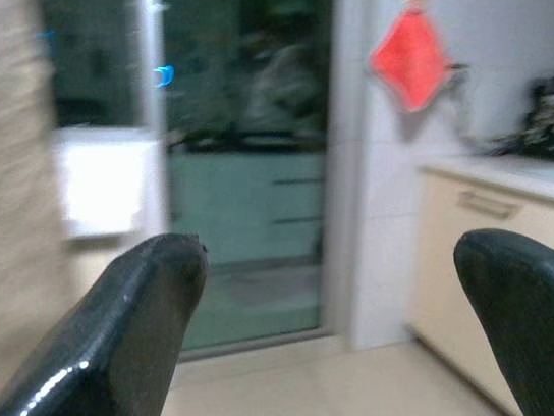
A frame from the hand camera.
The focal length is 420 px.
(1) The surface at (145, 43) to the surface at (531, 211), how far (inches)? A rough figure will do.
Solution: 41 inches
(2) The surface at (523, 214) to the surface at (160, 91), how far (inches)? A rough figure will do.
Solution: 38 inches
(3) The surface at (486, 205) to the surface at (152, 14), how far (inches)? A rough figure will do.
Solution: 39 inches
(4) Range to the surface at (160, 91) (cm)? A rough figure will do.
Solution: 107 centimetres
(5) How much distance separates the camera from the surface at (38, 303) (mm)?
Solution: 335 millimetres
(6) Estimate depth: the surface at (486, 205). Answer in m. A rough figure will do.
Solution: 1.11 metres
